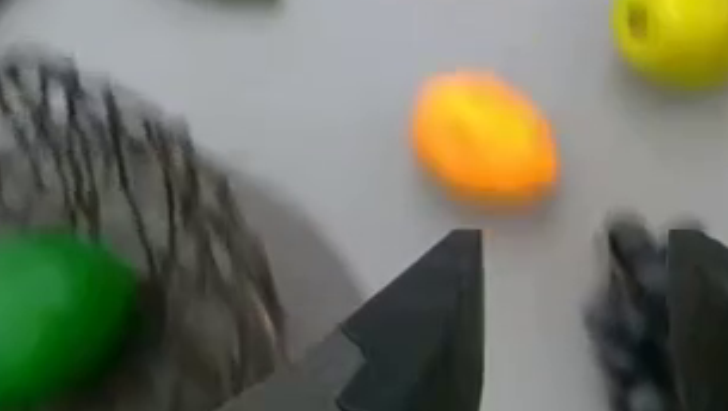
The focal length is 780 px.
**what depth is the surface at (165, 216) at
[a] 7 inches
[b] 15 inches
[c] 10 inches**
b

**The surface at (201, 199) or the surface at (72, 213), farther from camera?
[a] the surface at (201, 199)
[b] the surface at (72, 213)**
b

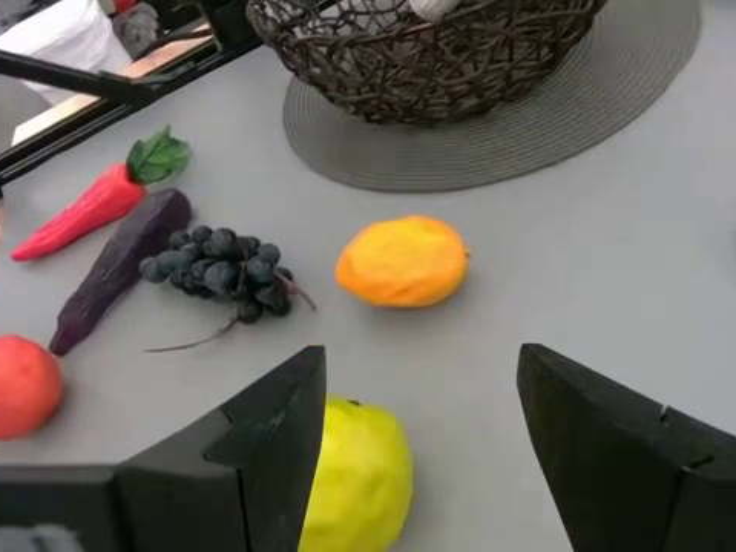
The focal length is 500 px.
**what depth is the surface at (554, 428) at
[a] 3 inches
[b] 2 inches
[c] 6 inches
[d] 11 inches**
a

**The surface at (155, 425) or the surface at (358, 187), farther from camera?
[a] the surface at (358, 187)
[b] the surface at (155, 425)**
a

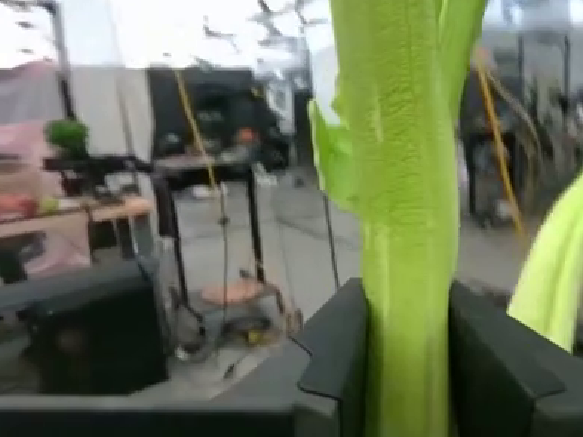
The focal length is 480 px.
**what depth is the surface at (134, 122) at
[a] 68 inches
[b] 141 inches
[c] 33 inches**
b

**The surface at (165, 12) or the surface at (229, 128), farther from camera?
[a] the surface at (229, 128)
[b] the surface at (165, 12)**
b

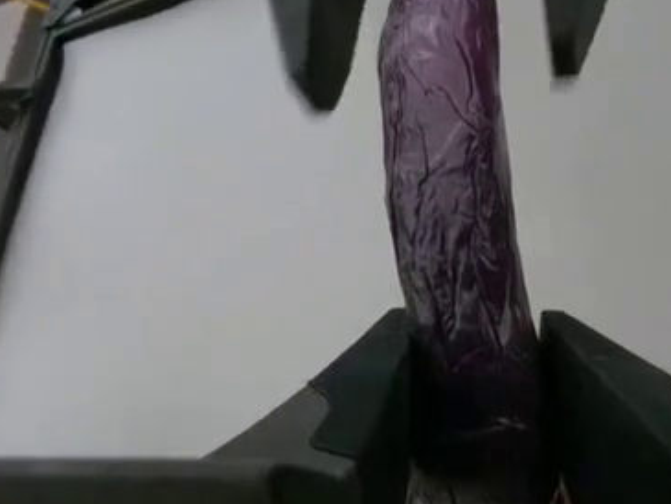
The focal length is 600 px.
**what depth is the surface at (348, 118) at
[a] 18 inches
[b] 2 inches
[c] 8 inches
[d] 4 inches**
a

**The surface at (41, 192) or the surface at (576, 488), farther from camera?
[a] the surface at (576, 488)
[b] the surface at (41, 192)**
b

